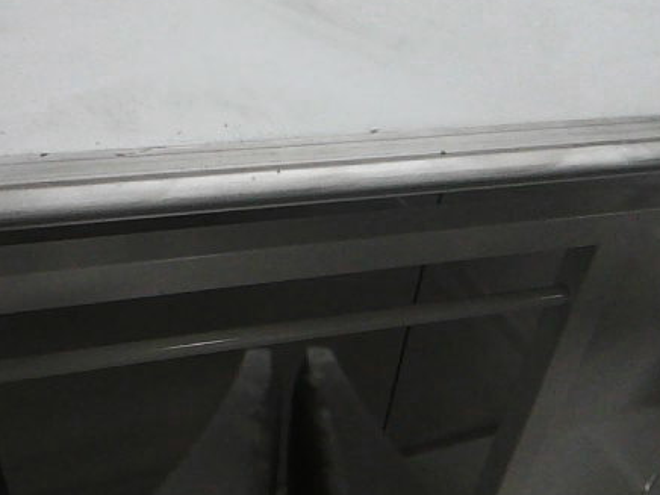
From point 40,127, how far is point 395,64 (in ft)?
0.39

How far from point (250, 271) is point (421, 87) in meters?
0.09

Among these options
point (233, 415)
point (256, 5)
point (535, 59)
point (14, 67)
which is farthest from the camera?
point (535, 59)

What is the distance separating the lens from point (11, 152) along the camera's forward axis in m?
0.22

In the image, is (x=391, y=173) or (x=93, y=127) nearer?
(x=93, y=127)

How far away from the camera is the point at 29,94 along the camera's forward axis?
22.1 cm

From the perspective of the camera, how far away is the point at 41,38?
22.1 cm

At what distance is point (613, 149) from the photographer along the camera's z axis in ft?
0.92

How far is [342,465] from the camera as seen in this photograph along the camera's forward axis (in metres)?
0.08

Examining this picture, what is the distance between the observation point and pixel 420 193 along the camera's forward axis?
0.26 meters

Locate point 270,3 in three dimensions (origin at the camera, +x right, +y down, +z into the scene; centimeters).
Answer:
(-2.0, -8.1, 24.3)

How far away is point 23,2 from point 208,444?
0.603ft

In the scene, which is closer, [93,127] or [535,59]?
[93,127]

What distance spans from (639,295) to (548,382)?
0.07 m

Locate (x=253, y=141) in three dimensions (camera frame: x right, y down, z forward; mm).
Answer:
(-25, -35, 242)

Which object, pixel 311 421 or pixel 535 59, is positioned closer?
pixel 311 421

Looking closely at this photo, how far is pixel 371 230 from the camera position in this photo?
0.879ft

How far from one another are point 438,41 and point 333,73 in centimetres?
4.1

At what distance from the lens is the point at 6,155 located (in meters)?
0.22

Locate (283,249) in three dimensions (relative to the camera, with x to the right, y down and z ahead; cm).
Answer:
(-1.6, 0.1, 26.0)

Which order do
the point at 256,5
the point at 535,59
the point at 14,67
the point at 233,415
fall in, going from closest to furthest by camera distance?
1. the point at 233,415
2. the point at 14,67
3. the point at 256,5
4. the point at 535,59

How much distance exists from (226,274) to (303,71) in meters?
0.08

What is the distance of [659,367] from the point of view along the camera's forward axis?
1.547 feet
